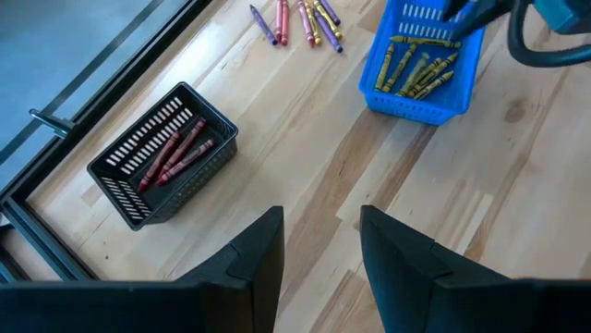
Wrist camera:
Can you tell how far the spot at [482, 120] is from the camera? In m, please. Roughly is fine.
0.35m
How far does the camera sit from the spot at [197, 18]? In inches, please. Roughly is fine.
19in
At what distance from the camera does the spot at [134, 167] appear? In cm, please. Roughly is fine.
38cm
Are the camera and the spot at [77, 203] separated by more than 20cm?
Yep
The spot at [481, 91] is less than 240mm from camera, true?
Nope
